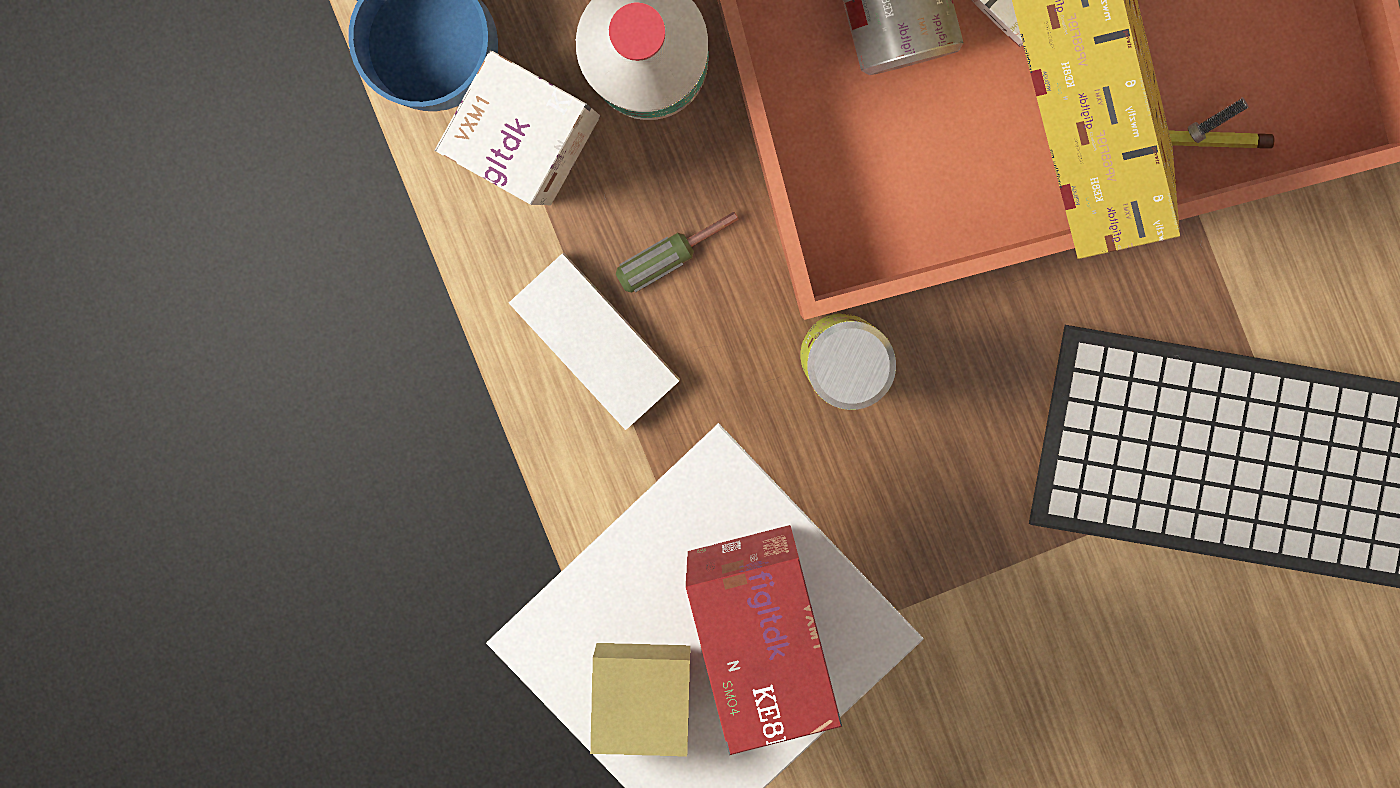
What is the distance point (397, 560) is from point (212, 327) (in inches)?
11.44

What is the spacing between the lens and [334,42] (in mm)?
2749

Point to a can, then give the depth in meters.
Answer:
(848,361), 1.688 meters

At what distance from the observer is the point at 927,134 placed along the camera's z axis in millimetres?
1810

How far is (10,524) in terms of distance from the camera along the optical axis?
2.781 metres

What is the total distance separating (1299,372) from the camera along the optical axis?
5.932ft

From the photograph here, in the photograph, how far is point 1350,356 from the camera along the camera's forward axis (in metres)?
1.822

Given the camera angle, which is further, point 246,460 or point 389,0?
point 246,460

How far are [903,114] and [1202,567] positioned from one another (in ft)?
1.149

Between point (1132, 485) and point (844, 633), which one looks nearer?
point (844, 633)

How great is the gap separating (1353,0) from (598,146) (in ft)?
1.605

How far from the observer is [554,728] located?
2.792 m

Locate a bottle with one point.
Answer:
(643,54)

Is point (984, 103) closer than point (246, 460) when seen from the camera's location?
Yes

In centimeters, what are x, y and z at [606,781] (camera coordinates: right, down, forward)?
(-9.2, 38.2, 279.6)

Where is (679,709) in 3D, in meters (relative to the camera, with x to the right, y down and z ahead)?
(-0.012, 0.178, 1.599)

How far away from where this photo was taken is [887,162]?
5.942 feet

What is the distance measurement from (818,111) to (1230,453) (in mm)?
342

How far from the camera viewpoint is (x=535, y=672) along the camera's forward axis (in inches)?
65.10
